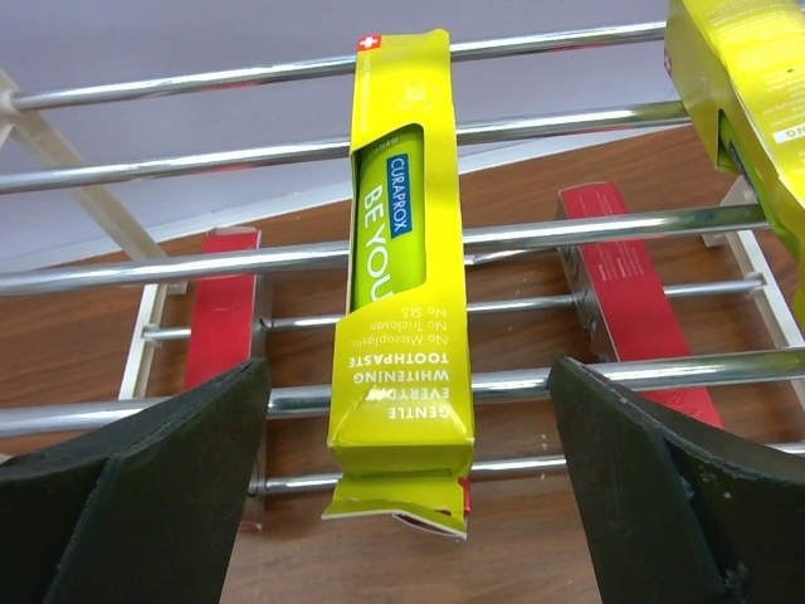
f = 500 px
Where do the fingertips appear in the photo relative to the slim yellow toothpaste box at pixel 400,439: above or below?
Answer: above
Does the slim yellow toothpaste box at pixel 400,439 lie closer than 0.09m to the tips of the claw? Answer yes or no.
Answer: yes
